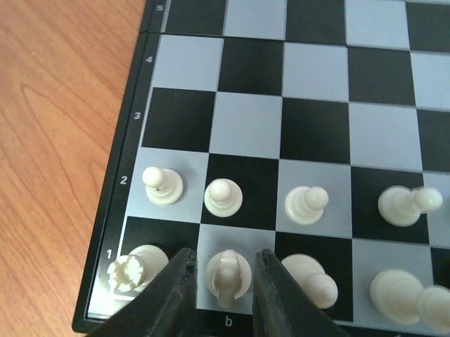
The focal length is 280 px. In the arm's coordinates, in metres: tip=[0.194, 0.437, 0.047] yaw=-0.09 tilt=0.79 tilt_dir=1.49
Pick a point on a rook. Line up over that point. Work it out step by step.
Rook: at (133, 270)
Where the gripper would land: (228, 260)
Gap right in the image ≈ -0.030 m
Gap up in the image ≈ -0.003 m
Image right, in the arm's axes = (cos(yaw), sin(yaw)) = (cos(-0.09), sin(-0.09)) = (0.996, -0.090)
Image up, in the arm's axes = (-sin(yaw), cos(yaw)) = (0.090, 0.996)
Move = gap right × image right + gap up × image up = -0.030 × (0.996, -0.090) + (-0.003) × (0.090, 0.996) = (-0.030, 0.000) m
Goal = tip + move = (0.194, 0.437) + (-0.030, 0.000) = (0.164, 0.437) m
Distance to move = √((-0.030)² + 0.000²) = 0.030 m
Lined up before the move (within 0.02 m)? 0.030 ≥ 0.02, so no
